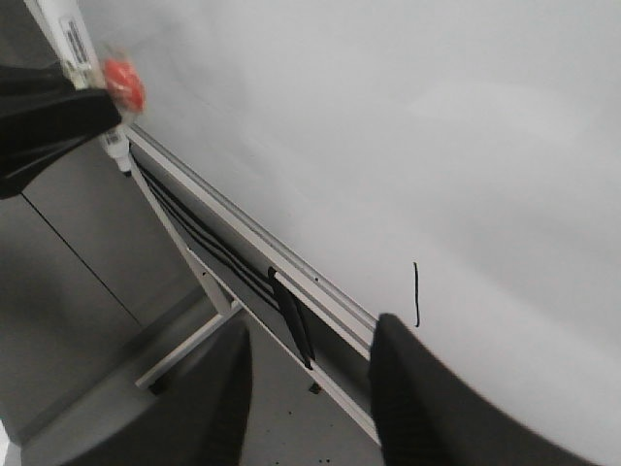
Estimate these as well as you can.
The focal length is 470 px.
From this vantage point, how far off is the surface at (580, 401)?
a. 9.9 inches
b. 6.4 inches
a. 9.9 inches
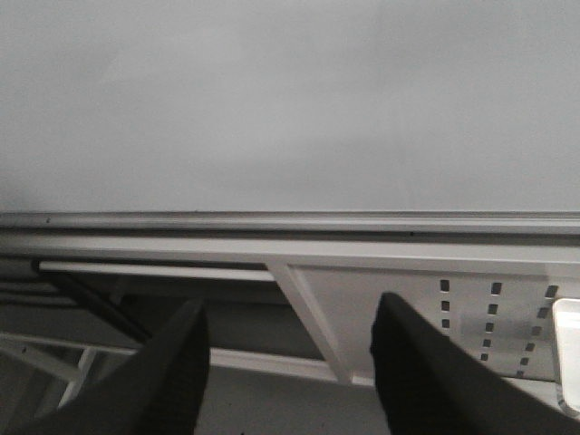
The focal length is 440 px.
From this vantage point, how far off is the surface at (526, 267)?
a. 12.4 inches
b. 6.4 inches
a. 12.4 inches
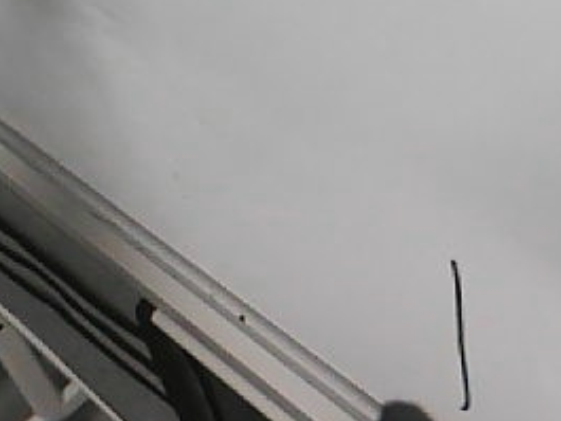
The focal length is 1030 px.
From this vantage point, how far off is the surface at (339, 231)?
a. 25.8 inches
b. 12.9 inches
b. 12.9 inches
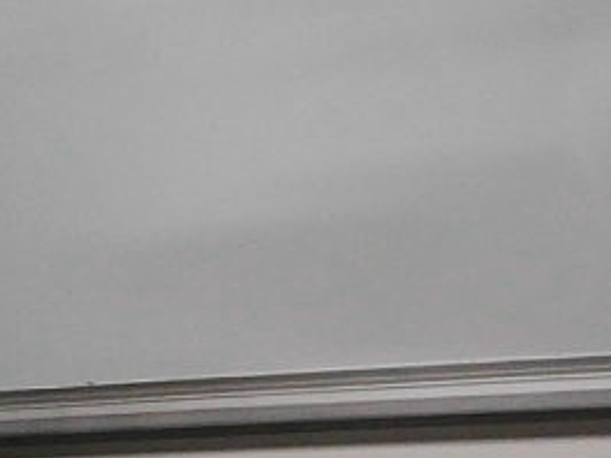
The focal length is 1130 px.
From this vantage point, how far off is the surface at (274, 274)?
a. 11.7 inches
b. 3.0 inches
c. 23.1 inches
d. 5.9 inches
a. 11.7 inches
